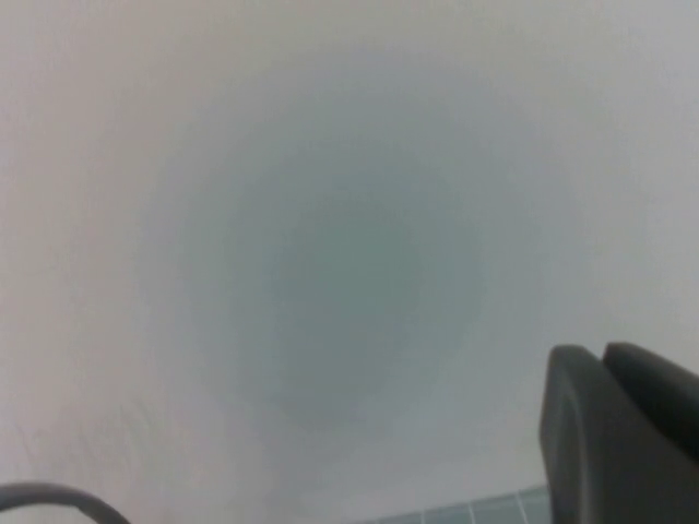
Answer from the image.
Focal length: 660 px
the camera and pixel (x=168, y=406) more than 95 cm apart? no
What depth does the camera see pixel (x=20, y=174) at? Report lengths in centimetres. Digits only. 46.9
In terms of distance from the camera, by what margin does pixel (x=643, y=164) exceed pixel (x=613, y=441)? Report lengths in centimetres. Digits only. 39.0
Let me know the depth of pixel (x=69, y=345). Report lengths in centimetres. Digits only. 50.8
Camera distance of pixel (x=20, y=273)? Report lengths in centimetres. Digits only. 49.1
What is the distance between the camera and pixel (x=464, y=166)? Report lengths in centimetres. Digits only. 47.0
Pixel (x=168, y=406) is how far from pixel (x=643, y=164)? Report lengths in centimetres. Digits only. 40.1
